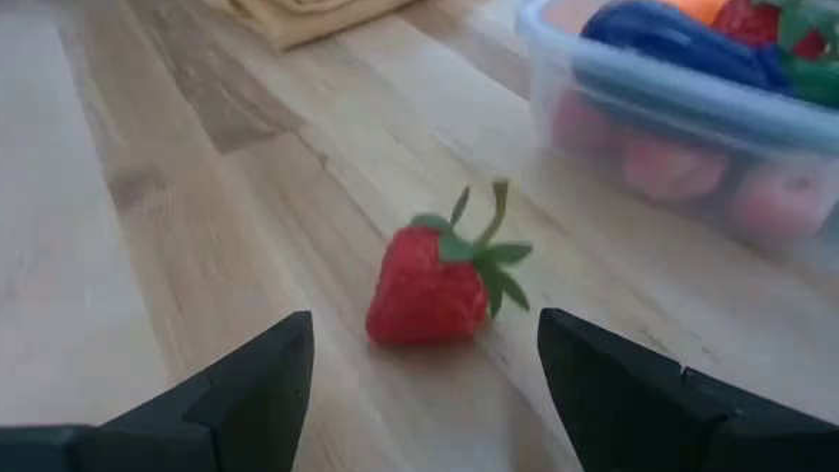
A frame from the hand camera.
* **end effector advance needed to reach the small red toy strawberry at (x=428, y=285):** 0.01 meters.
